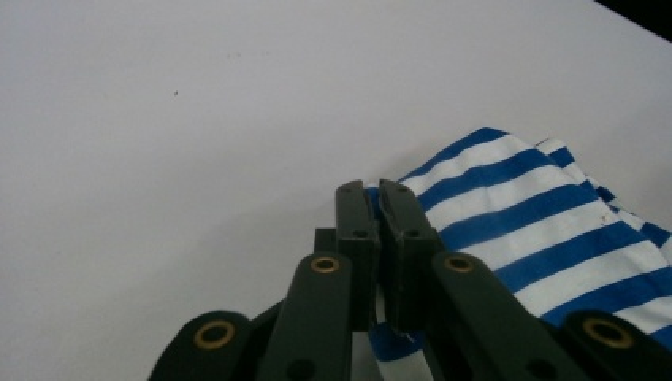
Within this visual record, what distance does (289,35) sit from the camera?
0.232 metres

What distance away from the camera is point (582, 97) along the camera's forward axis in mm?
255

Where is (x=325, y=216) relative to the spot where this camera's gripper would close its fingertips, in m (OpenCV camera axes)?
(-0.014, 0.004, 0.038)

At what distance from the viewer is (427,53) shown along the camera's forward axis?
252 mm

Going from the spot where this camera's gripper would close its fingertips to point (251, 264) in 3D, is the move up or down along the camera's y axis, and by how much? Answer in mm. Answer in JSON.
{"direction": "down", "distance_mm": 21}

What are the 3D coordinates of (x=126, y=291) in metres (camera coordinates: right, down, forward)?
(-0.073, 0.035, 0.118)

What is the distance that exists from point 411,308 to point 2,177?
0.162m

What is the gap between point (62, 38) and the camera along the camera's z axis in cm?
18.9

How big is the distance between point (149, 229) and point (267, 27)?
0.534ft

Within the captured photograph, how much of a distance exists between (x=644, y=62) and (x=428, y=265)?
1.237ft

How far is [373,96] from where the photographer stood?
0.687ft

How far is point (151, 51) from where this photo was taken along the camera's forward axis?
19.7cm

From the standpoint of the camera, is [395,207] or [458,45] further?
[458,45]

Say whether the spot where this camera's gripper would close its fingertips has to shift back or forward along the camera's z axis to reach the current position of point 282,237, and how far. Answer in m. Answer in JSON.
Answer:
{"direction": "forward", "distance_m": 0.028}

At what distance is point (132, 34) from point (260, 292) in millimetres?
177

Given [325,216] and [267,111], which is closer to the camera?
[325,216]

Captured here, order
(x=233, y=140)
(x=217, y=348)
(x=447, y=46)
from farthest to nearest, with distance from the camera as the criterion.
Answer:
(x=447, y=46)
(x=233, y=140)
(x=217, y=348)

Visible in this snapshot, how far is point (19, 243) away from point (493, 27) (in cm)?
34.9

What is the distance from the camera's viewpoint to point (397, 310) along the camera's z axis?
0.081m

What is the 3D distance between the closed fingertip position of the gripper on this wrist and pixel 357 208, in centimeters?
2.0

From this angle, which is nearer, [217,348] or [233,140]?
[217,348]

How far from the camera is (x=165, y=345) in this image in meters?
0.111

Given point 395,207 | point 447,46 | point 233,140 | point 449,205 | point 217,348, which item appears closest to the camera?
point 217,348

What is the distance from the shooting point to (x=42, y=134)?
150 mm

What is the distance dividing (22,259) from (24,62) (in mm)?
115

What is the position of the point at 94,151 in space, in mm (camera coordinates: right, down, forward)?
(-106, -17, 149)

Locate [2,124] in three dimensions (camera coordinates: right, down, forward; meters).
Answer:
(-0.146, -0.029, 0.149)
